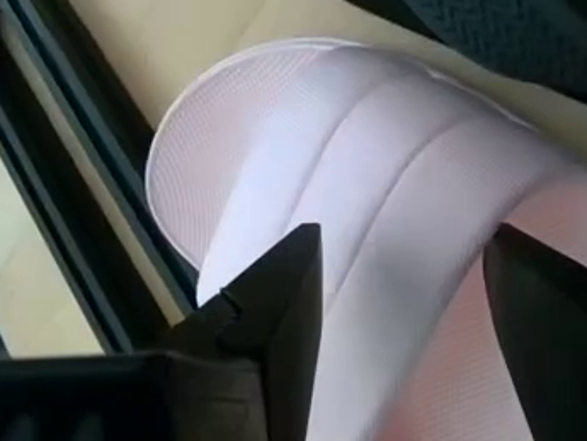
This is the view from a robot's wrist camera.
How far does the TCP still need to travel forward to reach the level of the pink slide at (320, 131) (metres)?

I'd say 0.032 metres.

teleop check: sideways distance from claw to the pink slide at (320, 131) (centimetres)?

1.8 centimetres left, roughly.

